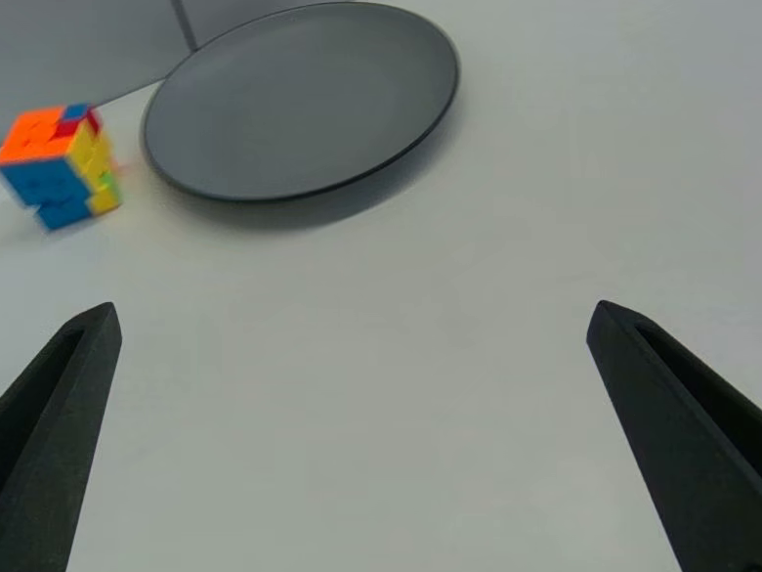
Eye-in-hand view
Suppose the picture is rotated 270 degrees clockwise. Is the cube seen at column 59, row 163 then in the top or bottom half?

Bottom.

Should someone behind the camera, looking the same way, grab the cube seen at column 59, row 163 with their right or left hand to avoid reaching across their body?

Left.

